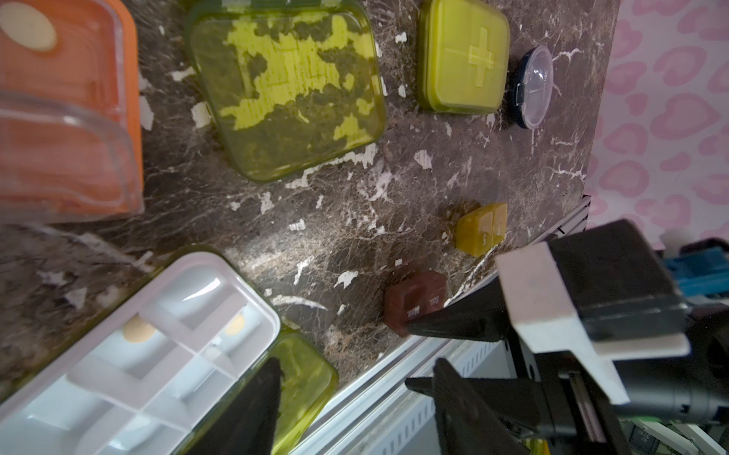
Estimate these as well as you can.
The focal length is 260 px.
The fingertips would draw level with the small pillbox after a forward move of 16 centimeters.
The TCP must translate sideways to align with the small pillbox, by 12 centimeters right.
